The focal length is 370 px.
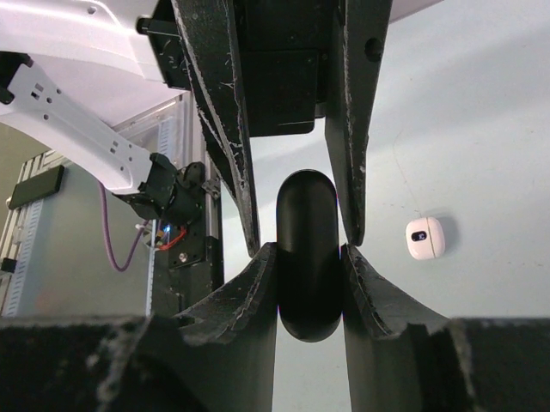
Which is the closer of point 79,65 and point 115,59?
point 115,59

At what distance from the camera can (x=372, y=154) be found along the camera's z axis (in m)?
0.551

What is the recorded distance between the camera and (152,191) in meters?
0.555

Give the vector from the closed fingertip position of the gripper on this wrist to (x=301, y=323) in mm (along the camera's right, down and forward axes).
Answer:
(-6, 23, -20)

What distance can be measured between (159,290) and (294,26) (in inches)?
21.74

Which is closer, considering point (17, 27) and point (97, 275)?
point (17, 27)

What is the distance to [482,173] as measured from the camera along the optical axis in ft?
1.510

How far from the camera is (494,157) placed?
1.515 ft

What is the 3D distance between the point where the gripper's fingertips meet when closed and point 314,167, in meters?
0.447

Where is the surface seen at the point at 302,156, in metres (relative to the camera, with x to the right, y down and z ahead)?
(0.047, -0.081, 0.607)

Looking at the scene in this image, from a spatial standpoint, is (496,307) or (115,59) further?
(496,307)

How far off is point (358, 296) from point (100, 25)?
0.275 m

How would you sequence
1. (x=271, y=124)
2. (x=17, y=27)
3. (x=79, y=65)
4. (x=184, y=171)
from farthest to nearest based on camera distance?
(x=79, y=65) → (x=184, y=171) → (x=17, y=27) → (x=271, y=124)

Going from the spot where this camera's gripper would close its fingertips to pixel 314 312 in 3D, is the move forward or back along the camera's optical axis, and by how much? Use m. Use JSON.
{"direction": "back", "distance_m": 0.022}

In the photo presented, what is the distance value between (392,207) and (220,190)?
0.312m

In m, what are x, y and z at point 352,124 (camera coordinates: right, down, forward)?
(0.032, -0.033, 0.147)

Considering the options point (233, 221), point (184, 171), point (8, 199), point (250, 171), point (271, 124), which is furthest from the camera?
point (8, 199)

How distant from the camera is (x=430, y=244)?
1.428 ft

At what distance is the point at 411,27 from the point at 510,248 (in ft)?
1.369

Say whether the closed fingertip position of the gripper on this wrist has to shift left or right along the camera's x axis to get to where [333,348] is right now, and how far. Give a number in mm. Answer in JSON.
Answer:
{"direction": "right", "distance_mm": 59}

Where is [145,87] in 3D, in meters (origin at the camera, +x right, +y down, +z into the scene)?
(-0.273, -0.252, 0.817)

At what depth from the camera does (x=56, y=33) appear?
289mm

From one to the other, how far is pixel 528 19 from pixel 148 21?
55.8cm

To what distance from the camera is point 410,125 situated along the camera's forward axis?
54.1 cm

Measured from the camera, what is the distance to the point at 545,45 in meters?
0.490

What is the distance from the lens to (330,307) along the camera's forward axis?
12.8 centimetres

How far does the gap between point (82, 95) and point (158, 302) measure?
0.499 meters
